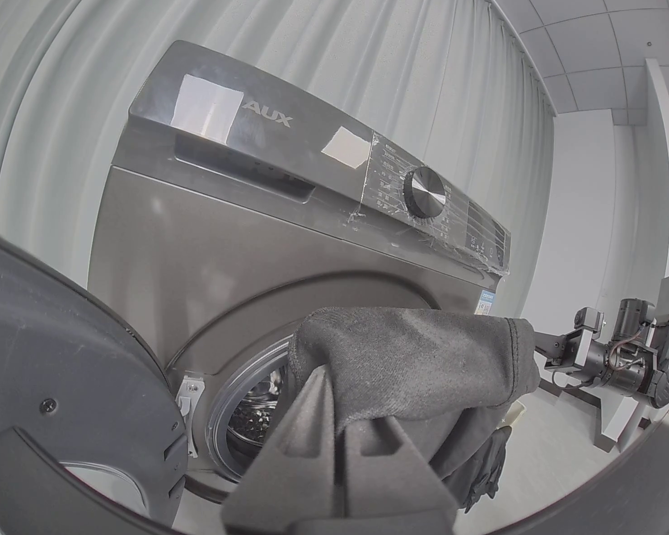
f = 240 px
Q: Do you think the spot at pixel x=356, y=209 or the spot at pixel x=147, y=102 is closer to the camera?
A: spot at pixel x=147, y=102
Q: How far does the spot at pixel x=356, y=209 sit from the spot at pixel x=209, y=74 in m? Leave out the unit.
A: 0.179
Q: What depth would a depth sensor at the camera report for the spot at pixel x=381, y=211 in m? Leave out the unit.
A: 0.229
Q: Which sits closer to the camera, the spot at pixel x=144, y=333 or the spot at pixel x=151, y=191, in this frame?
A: spot at pixel x=151, y=191
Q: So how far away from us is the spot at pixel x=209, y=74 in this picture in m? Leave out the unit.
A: 0.138
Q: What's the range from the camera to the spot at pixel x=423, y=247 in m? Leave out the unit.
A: 0.279
